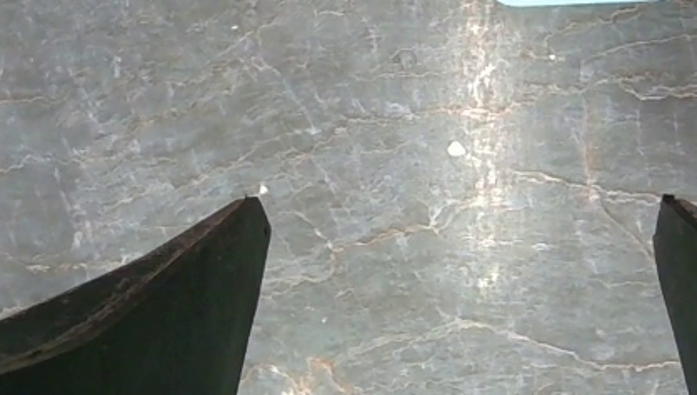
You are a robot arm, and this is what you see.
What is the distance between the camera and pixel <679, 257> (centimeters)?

12.7

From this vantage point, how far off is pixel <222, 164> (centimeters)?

34.8

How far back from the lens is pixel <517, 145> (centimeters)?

27.3

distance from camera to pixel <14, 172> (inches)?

16.6

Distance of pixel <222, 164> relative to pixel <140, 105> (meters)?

0.051

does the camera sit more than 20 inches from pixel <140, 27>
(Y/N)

N

